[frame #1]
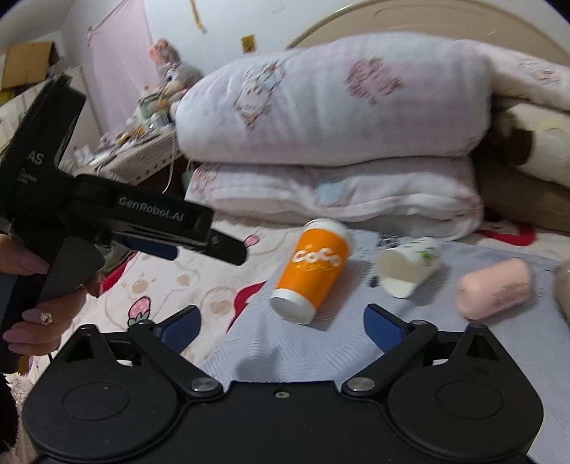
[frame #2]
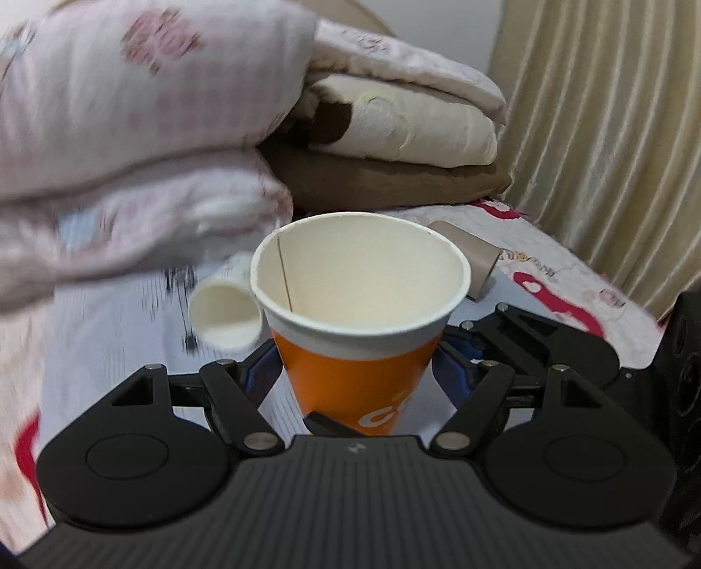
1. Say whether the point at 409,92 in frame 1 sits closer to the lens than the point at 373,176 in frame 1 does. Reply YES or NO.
YES
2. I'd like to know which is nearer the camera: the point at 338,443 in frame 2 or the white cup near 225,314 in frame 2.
the point at 338,443 in frame 2
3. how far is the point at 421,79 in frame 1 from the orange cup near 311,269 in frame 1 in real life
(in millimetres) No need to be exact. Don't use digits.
three hundred two millimetres
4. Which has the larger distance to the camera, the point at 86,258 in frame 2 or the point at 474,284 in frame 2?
the point at 474,284 in frame 2
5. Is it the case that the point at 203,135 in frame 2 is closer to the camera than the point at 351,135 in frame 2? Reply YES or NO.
YES
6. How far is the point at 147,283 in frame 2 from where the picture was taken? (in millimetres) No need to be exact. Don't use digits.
three hundred four millimetres
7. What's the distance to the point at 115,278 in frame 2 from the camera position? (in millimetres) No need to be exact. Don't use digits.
two hundred ninety-three millimetres
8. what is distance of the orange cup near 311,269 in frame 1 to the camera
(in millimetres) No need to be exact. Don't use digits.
three hundred twenty-three millimetres
